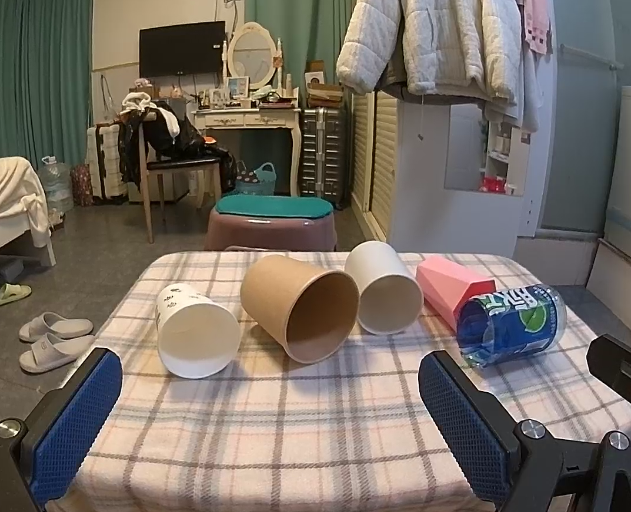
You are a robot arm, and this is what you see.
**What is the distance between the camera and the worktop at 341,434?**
9.7 in.

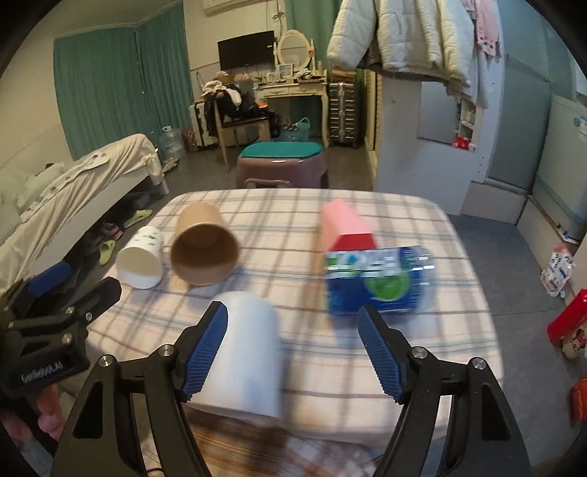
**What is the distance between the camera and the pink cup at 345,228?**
9.6 in.

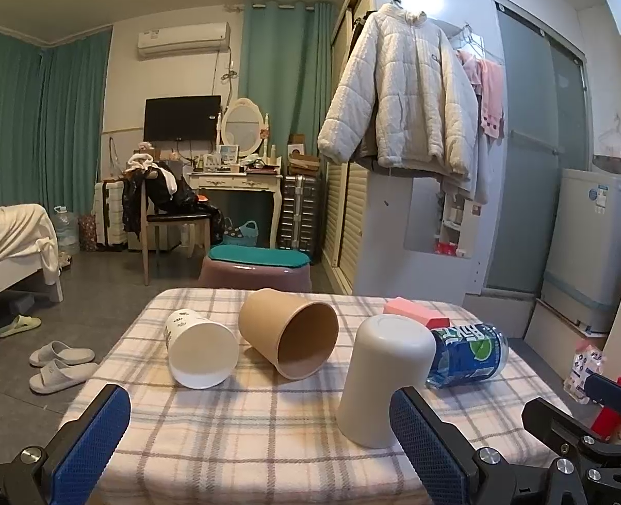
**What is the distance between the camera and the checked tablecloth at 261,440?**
9.0 in.

